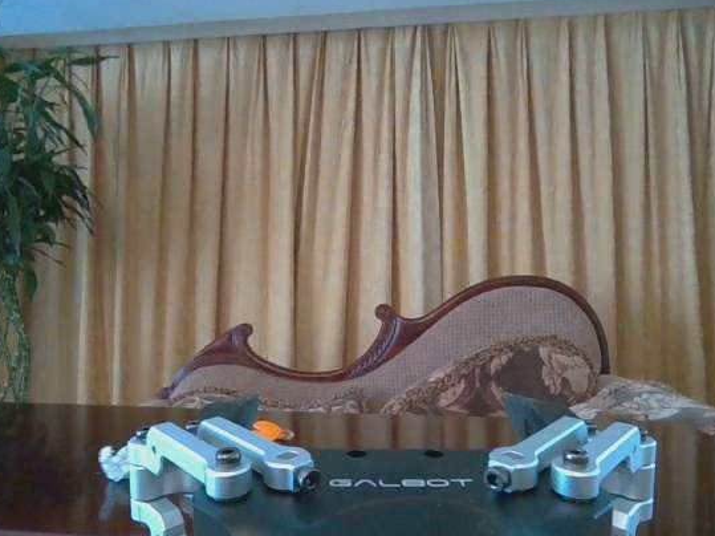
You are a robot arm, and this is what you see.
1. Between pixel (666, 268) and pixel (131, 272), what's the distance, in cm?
approx 261.6 centimetres
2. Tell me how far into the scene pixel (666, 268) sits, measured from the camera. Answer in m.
It's roughly 2.404 metres from the lens.
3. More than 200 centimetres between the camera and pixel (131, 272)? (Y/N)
Y
